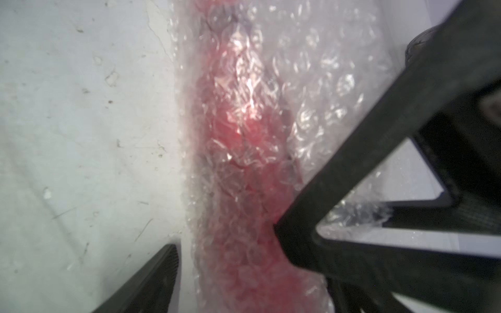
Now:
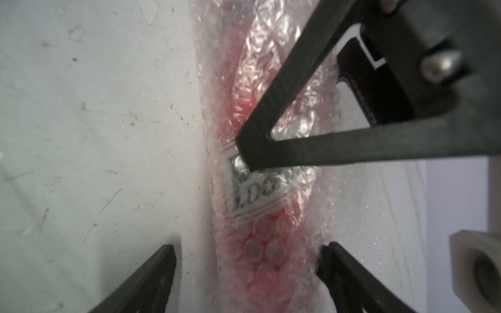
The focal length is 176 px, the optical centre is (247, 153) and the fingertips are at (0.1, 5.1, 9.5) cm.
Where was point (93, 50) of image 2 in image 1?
[125, 92]
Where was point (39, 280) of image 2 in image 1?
out of view
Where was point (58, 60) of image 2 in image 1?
[97, 104]
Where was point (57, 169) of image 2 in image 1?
[96, 204]
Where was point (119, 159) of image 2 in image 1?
[149, 190]
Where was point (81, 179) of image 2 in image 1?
[116, 211]
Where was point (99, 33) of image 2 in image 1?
[130, 76]
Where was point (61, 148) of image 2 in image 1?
[99, 184]
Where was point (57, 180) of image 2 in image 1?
[96, 214]
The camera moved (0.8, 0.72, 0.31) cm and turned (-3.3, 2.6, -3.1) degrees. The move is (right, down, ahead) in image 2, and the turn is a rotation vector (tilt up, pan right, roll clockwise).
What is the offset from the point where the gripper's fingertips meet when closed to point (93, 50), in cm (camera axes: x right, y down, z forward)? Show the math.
Same point in image 1: (125, 92)
Lens distortion: small
Corrected for the turn = (125, 92) rotated by (3.3, -2.6, 3.1) degrees = (114, 71)
Disparity in x = 114 - 93 = 21 px
Pixels from centre = 114 - 247 = -133 px
Depth = (focal length × move right - pixels from centre × move ahead) / disparity = (176 × 0.8 - (-133) × 0.31) / 21 = (140.8 - (-41.23)) / 21 = 182.03 / 21 = 8.7 cm
Right of the camera ≈ -7.6 cm
Down from the camera ≈ -4.7 cm
From the fingertips = (right, down, depth) - fingertips = (-7.6, -4.7, 8.7) - (0.1, 5.1, 9.5) = (-7.7, -9.8, -0.8) cm
Between the fingers? no
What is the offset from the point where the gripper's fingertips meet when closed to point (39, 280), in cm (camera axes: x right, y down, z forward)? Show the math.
Same point in image 1: out of view, so can't triangulate
Estimated depth ≈ 7.5 cm
Right of the camera ≈ -8.8 cm
Down from the camera ≈ 5.1 cm
From the fingertips = (right, down, depth) - fingertips = (-8.8, 5.1, 7.5) - (0.1, 5.1, 9.5) = (-8.9, 0.0, -2.0) cm
Between the fingers? no
